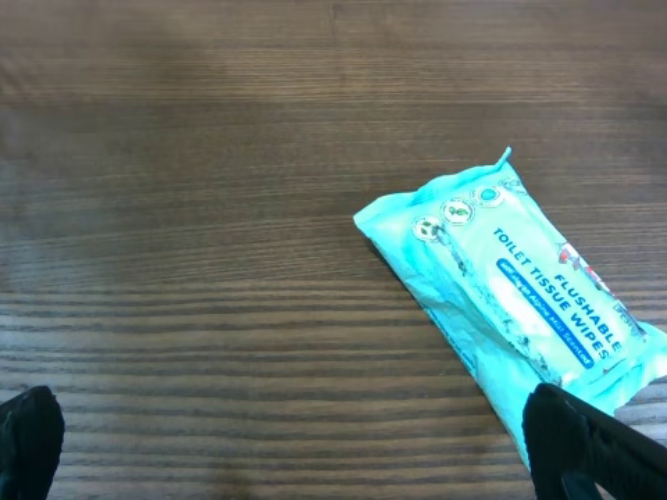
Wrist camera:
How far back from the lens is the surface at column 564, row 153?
28.2 cm.
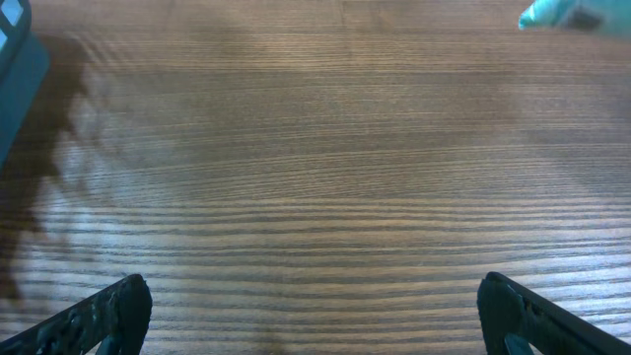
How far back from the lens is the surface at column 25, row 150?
21.9 cm.
